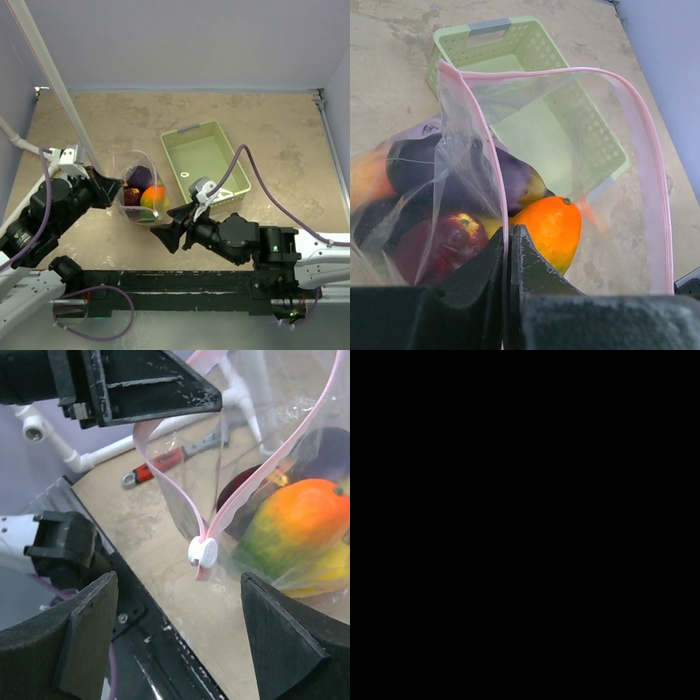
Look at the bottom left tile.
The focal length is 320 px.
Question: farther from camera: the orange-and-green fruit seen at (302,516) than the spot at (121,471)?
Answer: No

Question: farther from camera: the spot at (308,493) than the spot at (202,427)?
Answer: No

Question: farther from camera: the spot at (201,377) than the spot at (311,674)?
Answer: Yes

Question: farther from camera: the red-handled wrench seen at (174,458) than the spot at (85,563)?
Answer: No

